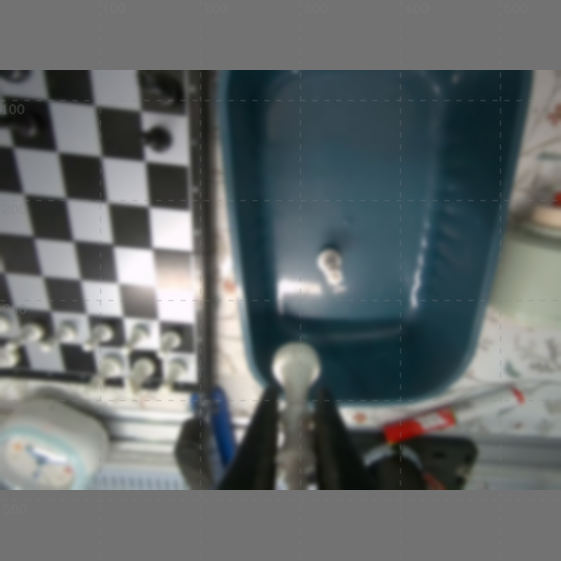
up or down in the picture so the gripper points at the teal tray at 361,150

up

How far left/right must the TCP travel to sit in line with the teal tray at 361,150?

right by 5.2 cm

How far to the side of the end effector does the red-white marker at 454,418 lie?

right by 16.5 cm

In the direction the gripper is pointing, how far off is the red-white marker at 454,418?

10.5 cm

